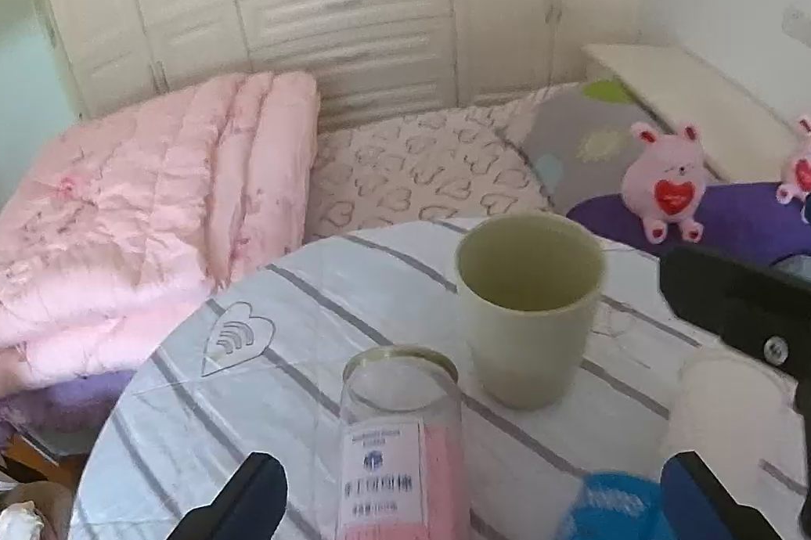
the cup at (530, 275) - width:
0.07 m.
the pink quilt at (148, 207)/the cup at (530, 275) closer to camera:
The cup.
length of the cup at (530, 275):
0.11 m.
